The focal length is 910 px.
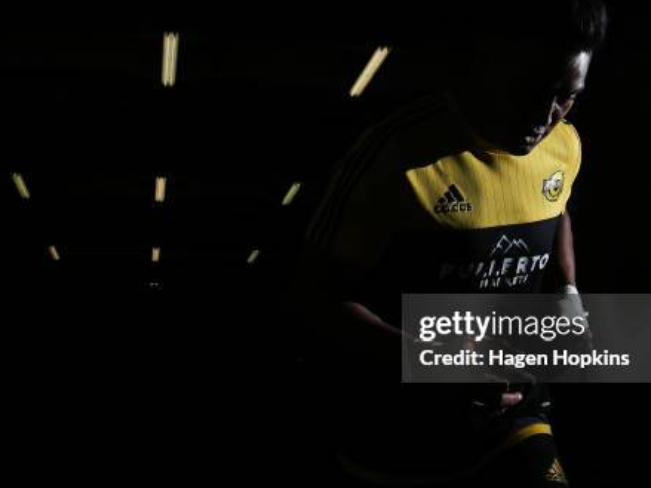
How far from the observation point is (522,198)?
6.99 ft

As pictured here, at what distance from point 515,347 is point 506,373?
0.74ft

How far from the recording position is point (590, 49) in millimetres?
1843

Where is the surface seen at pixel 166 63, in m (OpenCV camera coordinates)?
(-1.35, -1.54, 7.74)

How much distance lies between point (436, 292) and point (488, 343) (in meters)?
0.16

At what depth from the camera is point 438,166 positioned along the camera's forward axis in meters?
2.02

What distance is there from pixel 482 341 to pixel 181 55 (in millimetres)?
6016

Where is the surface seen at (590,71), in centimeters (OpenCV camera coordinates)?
(154, -100, 531)

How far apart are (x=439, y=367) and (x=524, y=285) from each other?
13.9 inches

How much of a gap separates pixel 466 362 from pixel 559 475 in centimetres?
36

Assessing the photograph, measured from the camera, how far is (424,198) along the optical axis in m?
1.97

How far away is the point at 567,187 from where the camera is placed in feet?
7.49

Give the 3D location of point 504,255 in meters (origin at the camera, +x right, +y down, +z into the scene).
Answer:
(0.41, 0.03, 2.08)

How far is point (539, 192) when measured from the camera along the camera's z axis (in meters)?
2.17

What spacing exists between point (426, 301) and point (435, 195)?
234 mm

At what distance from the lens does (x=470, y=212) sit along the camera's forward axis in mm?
2035

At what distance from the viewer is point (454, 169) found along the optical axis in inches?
80.5

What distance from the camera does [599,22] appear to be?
6.11 ft
